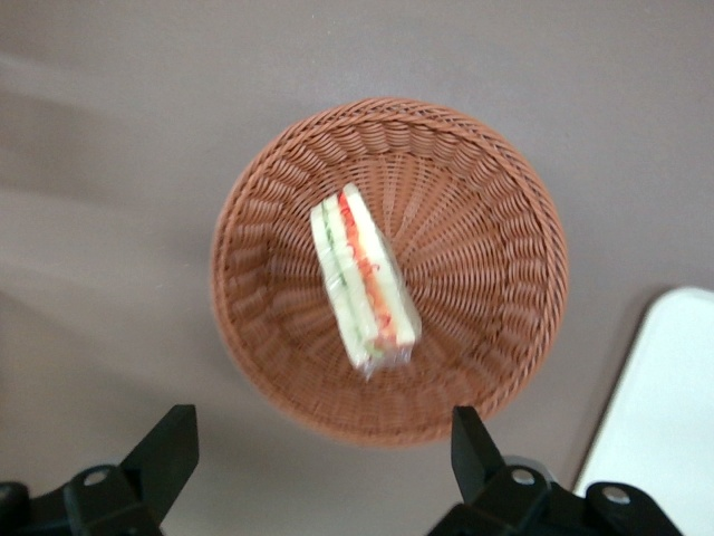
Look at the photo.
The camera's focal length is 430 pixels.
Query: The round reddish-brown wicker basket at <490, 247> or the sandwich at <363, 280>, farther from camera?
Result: The round reddish-brown wicker basket.
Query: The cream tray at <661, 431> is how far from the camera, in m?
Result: 0.423 metres.
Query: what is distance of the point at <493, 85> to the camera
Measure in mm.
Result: 371 millimetres.
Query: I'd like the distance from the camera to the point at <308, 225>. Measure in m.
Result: 0.387 metres.
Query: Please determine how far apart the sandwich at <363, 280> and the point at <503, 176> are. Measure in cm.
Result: 14.0 centimetres.
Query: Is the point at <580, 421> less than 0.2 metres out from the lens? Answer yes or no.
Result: No.
